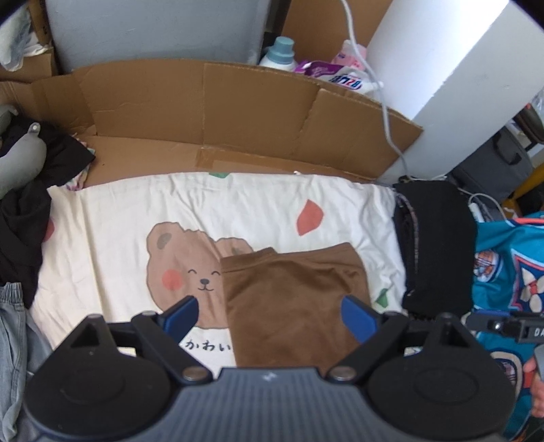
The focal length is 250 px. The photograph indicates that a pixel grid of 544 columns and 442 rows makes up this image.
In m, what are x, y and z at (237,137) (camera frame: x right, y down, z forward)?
(-0.075, -0.228, 0.528)

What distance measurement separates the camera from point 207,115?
47.2cm

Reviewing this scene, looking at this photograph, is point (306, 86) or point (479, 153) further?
point (479, 153)

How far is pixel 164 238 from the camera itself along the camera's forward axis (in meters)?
0.444

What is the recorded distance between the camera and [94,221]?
1.366ft

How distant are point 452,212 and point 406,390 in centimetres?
60.3

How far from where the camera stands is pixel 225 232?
0.475 meters

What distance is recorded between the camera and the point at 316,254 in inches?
18.37

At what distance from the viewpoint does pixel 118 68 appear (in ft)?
1.120

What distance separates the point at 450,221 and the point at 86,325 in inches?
24.89

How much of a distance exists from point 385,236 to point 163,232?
0.481 m

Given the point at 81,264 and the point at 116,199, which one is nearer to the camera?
the point at 81,264

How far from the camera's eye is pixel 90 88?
0.369 metres

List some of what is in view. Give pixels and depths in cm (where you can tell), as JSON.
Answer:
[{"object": "cream bear-print sheet", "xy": [136, 210], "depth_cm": 44.7}, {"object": "folded brown garment", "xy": [293, 299], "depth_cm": 43.6}, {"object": "jeans", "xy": [10, 326]}]

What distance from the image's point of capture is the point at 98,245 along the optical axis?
406mm

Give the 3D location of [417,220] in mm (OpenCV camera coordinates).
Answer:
(298, -39, 451)

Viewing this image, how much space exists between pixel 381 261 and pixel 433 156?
30.3 cm
